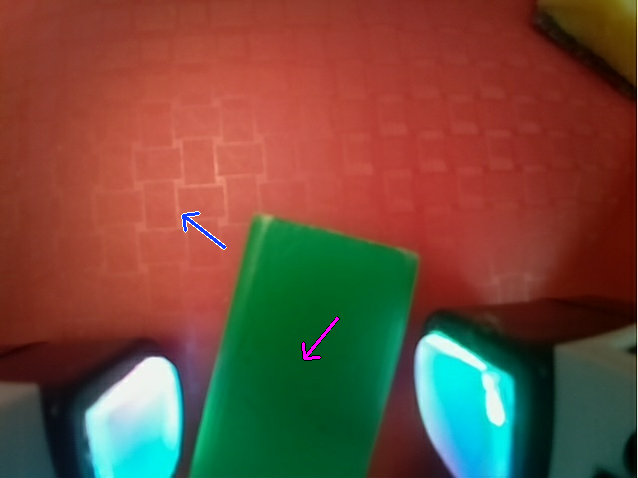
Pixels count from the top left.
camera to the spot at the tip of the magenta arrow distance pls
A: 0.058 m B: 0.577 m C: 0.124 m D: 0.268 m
A
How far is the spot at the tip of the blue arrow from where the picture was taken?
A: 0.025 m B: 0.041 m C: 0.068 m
C
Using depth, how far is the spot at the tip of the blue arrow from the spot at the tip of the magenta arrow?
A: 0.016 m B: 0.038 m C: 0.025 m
B
